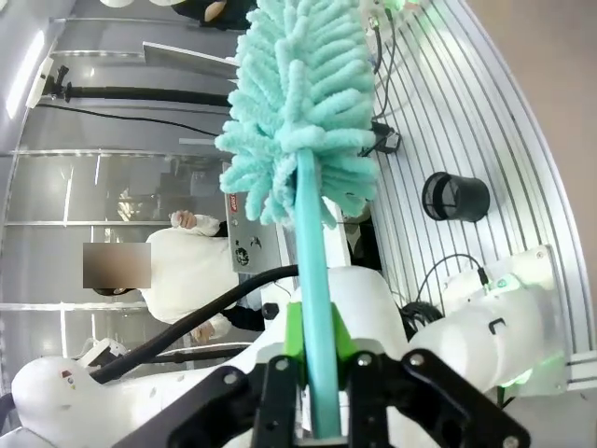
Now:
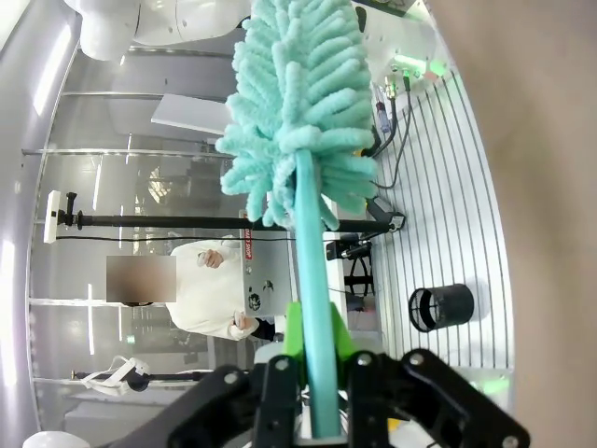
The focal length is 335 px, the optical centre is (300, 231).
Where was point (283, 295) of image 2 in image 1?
[271, 254]
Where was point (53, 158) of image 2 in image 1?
[25, 160]
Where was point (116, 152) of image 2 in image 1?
[88, 153]
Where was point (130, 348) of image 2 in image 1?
hidden
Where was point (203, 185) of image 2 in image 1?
[177, 185]
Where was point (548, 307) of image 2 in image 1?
[574, 110]
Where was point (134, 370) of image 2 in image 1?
[108, 350]
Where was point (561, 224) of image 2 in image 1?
[559, 40]
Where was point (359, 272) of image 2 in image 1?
hidden
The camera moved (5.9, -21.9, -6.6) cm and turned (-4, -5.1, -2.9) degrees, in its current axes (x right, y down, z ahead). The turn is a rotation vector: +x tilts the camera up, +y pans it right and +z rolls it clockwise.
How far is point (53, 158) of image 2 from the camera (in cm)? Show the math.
Match in image 1: (25, 160)
Lens distortion: too large to triangulate
Depth ~ 220.1 cm
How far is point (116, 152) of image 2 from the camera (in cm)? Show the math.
Match in image 1: (88, 153)
Lens distortion: too large to triangulate
Depth ~ 244.2 cm
